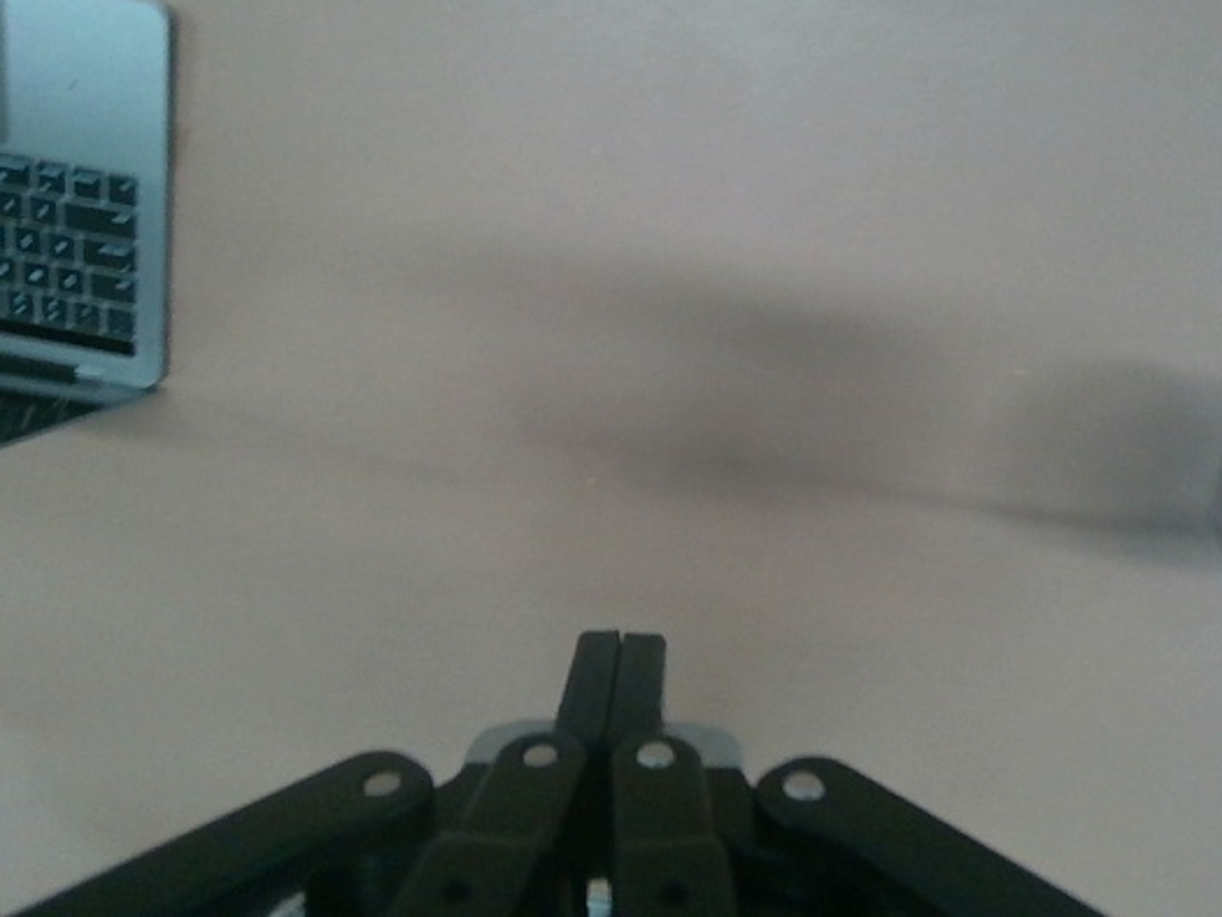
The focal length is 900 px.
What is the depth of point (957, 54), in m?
0.465
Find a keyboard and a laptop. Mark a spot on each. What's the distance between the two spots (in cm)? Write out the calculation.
Keyboard: pixel (36, 236), depth: about 49.1 cm
Laptop: pixel (52, 68), depth: about 46.6 cm
Gap in the image plane: about 8.8 cm
Depth gap = 49.1 - 46.6 = 2.5 cm
Total distance = sqrt(gap in the image plane^2 + depth gap^2) = sqrt(8.8^2 + 2.5^2) = 9.1 cm
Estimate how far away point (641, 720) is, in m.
0.130
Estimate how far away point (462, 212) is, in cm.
49.2
